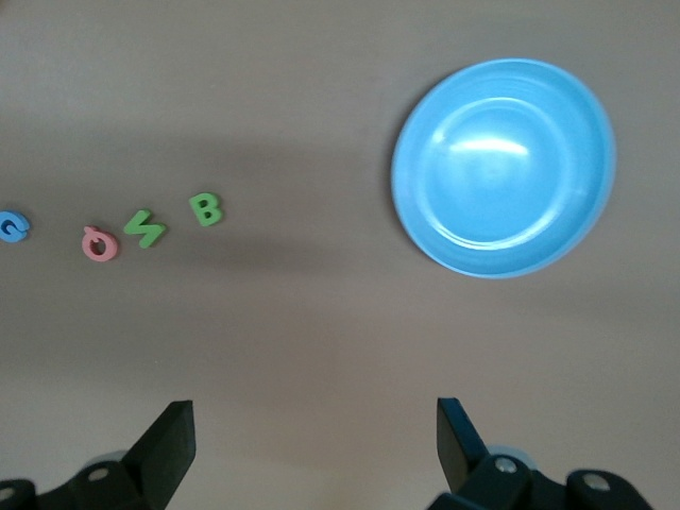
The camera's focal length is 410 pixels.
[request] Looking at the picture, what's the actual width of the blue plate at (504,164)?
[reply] 199 millimetres
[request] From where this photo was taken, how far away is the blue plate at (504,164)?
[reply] 389 millimetres
